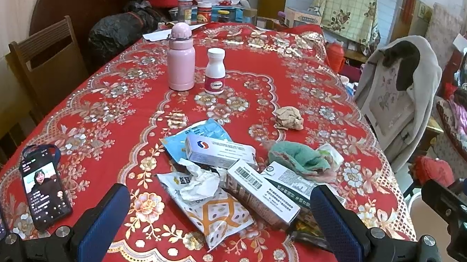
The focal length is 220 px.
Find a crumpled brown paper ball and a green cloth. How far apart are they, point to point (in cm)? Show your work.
Crumpled brown paper ball: at (289, 118), depth ≈ 41.7 cm
Green cloth: at (297, 160), depth ≈ 29.5 cm
Difference across the image ≈ 7.1 cm
Depth difference = 41.7 − 29.5 = 12.2 cm
Straight-line distance = √(difference across the image² + depth difference²) = √(7.1² + 12.2²) = 14.1 cm
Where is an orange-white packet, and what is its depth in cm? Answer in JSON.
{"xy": [220, 214], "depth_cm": 24.2}
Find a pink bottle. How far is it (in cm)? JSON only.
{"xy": [181, 61], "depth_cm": 47.5}
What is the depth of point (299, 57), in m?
0.780
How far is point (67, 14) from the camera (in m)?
0.775
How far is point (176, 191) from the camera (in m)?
0.257
